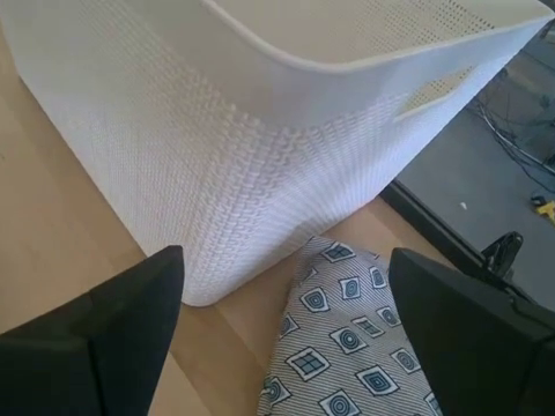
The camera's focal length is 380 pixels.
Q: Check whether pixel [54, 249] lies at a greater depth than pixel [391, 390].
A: Yep.
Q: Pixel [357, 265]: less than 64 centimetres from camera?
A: Yep.
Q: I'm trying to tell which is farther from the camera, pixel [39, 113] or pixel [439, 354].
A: Pixel [39, 113] is deeper.
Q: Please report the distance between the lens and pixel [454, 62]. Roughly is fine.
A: I'd estimate 20 centimetres.
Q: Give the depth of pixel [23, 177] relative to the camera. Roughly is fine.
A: Roughly 30 centimetres.
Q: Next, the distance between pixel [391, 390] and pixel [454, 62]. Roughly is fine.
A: Estimated: 19 centimetres.
